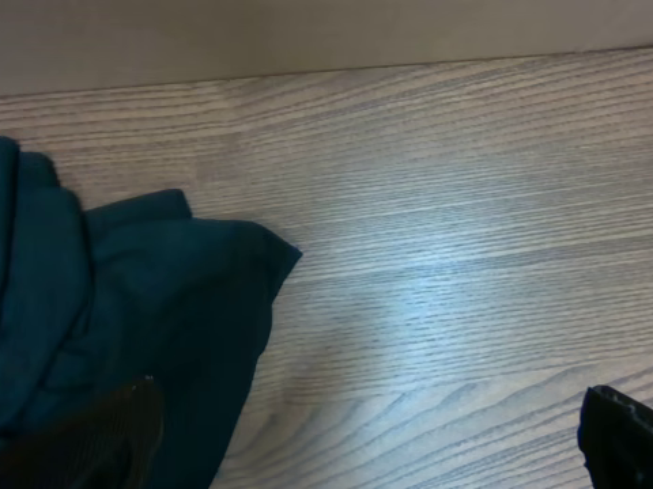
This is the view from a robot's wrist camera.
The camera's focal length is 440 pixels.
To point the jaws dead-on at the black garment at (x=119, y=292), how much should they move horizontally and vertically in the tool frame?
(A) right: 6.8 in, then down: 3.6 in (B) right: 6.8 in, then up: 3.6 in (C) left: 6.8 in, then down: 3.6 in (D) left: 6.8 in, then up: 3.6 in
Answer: (C) left: 6.8 in, then down: 3.6 in
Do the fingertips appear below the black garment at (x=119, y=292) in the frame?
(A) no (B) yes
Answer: (B) yes
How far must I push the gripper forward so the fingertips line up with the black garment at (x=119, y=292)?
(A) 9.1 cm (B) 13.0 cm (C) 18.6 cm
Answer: (C) 18.6 cm
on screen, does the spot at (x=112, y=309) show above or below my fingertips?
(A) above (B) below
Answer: (A) above
